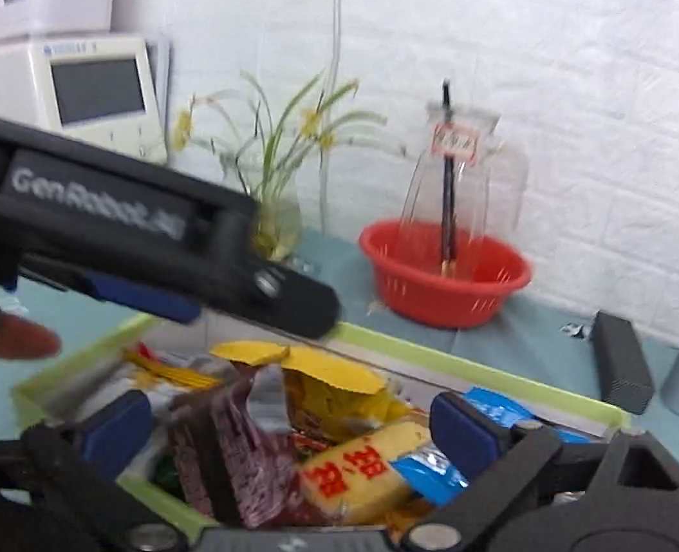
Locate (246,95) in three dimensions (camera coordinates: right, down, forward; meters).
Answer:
(-0.132, -0.262, 0.653)

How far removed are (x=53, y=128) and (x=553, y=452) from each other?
660 mm

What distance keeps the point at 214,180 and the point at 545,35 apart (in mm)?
522

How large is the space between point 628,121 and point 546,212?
0.495 feet

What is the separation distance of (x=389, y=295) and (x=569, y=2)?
15.57 inches

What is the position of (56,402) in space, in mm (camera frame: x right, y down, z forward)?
(-138, 63, 201)

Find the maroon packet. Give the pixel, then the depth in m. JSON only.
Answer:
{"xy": [230, 465], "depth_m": 0.159}

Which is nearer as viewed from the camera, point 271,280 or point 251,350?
point 271,280

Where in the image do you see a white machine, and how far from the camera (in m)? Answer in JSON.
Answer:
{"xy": [95, 91], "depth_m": 0.592}

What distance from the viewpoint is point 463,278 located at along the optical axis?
0.516 metres

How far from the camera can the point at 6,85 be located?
532 mm

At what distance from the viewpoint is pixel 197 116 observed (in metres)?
0.696

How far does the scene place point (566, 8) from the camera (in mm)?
440

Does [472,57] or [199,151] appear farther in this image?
[199,151]

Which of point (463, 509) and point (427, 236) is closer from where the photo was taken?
point (463, 509)

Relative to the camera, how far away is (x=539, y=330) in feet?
1.623

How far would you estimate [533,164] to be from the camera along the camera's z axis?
521mm

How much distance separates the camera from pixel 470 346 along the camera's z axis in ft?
1.465

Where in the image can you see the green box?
(475, 362)

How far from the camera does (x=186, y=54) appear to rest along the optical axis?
67.1 centimetres
